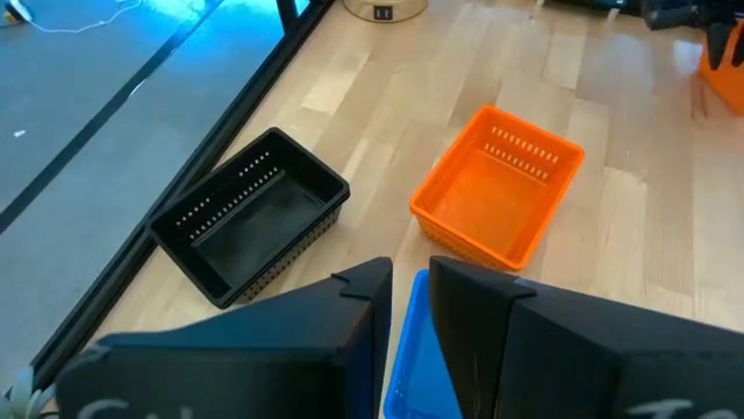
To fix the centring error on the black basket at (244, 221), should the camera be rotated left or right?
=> Left
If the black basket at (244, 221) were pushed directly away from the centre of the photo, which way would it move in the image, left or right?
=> Left
